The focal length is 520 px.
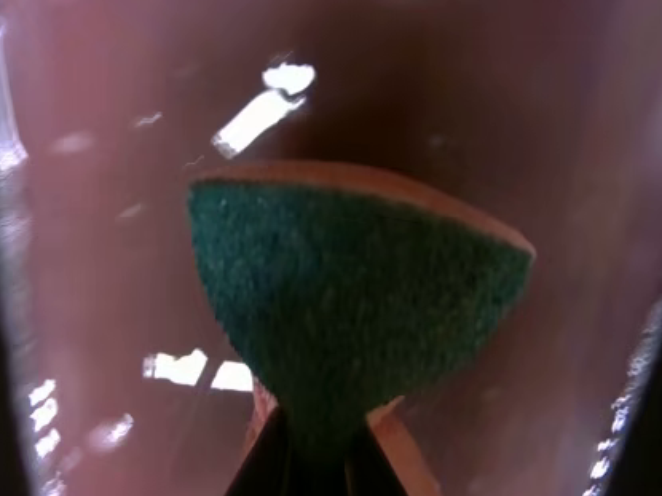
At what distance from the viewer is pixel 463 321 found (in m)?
0.082

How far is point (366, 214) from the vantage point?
7.9 cm

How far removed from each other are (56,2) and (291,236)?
0.087m

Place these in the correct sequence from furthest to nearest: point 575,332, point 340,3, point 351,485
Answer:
point 575,332 > point 340,3 > point 351,485

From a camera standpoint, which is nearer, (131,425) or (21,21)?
(21,21)

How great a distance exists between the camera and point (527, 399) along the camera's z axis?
0.147 metres

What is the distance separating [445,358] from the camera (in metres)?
0.082

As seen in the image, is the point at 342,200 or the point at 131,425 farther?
the point at 131,425

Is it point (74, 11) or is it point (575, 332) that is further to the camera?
point (575, 332)

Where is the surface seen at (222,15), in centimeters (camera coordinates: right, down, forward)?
(-2.4, -5.3, 11.5)

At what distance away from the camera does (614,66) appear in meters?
0.115

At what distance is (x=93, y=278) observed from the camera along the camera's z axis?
0.463 feet

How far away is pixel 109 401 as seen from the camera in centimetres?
15.6

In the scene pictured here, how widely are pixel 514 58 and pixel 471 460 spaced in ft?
0.372

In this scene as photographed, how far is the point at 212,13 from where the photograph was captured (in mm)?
115

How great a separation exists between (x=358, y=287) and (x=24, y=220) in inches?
4.08

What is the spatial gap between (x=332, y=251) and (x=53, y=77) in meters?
0.090

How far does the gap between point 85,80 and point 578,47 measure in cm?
11.3

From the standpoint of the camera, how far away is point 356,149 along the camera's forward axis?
12.5 centimetres

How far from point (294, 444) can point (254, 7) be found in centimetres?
9.2

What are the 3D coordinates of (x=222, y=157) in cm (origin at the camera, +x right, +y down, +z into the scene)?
(-2.7, -2.2, 12.7)

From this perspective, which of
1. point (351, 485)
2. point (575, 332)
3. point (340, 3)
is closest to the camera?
point (351, 485)

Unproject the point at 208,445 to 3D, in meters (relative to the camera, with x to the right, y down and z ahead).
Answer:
(-0.038, 0.062, 0.160)
